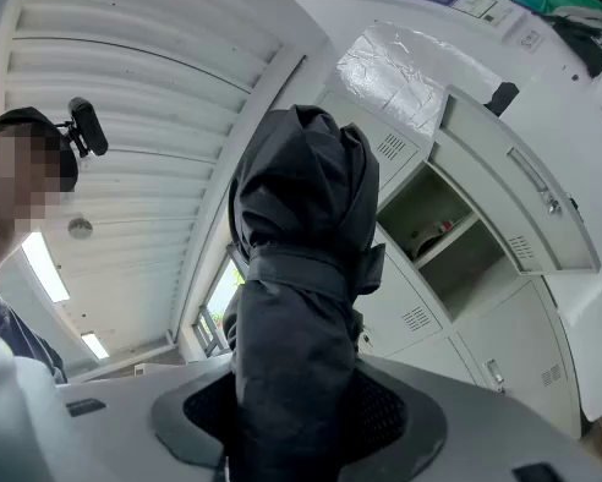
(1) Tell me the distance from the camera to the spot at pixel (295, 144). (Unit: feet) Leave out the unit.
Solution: 0.3
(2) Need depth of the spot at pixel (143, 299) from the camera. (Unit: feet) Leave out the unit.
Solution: 7.6
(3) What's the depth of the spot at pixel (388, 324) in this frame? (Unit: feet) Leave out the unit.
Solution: 1.8
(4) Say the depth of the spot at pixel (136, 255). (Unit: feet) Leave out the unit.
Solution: 5.9
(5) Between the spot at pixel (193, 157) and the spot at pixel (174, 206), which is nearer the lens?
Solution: spot at pixel (193, 157)
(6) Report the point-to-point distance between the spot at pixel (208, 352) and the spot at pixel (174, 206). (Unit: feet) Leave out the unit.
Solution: 9.9
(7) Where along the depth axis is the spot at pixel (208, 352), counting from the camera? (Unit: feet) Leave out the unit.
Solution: 10.2
